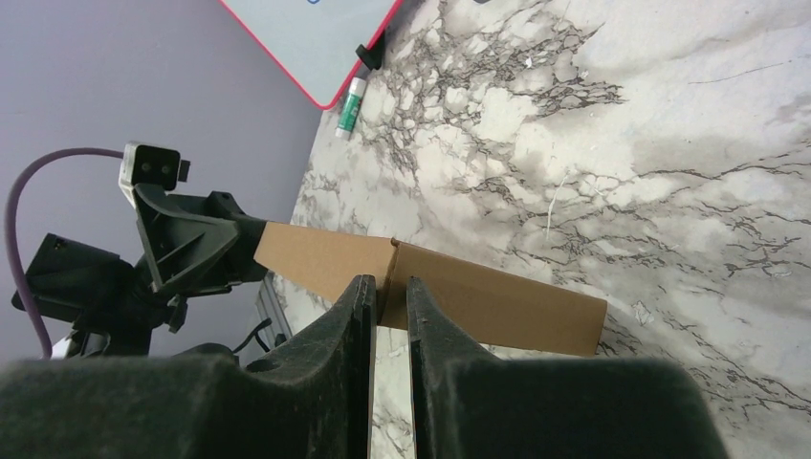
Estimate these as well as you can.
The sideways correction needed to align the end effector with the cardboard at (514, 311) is 2 in right.
